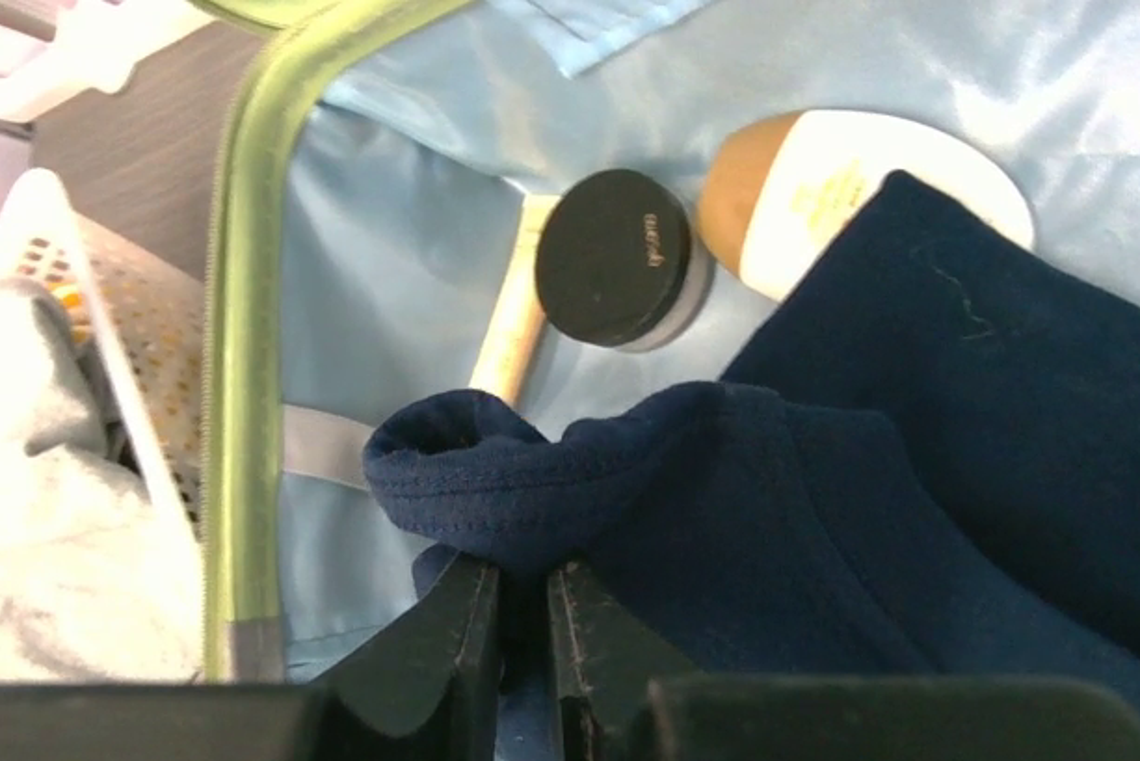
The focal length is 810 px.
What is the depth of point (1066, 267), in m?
0.216
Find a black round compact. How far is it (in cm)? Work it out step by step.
Pixel: (620, 255)
Edge pixels: (603, 344), (645, 175)
Apparent span = sqrt((645 - 603)^2 + (344 - 175)^2) = 174 px
Real span ≈ 6.0 cm
Depth = focal length * real span / apparent span = 810 * 6.0 / 174 = 27.9 cm
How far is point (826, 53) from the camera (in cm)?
23.2
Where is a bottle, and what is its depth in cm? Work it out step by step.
Pixel: (800, 166)
Edge pixels: (697, 224), (994, 162)
Apparent span = sqrt((994 - 697)^2 + (224 - 162)^2) = 303 px
Real span ≈ 8.7 cm
Depth = focal length * real span / apparent span = 810 * 8.7 / 303 = 23.3 cm
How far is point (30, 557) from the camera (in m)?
0.383
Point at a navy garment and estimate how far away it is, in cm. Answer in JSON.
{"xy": [1090, 540], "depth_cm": 19.3}
